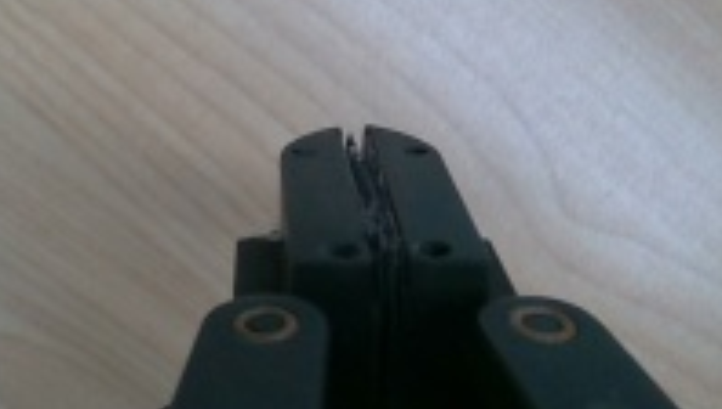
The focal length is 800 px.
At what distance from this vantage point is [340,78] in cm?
19.9

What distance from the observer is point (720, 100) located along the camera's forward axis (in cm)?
20.6

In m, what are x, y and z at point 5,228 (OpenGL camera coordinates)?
(-0.091, -0.006, -0.196)

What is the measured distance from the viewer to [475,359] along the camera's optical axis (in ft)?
0.248

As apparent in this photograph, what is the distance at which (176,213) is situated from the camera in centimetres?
19.9

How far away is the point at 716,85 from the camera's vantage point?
205 mm

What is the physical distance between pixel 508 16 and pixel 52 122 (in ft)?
0.388

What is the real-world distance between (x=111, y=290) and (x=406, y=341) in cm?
13.5

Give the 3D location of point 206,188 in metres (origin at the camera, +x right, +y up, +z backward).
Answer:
(-0.039, 0.004, -0.199)

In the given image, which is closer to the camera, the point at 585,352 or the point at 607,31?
the point at 585,352

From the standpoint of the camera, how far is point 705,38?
0.670 feet

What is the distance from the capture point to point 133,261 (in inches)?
7.83

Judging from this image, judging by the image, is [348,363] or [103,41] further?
[103,41]

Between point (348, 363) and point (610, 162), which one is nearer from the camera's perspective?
point (348, 363)

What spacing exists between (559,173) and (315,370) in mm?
149

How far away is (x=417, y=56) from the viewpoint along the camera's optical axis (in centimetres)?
20.0

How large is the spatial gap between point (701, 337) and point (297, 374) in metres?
0.171

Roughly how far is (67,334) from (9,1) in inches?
3.39

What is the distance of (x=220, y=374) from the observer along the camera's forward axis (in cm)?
6.5

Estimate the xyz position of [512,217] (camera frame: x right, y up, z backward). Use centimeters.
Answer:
(3.7, -0.3, -20.5)

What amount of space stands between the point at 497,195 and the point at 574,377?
0.454 ft
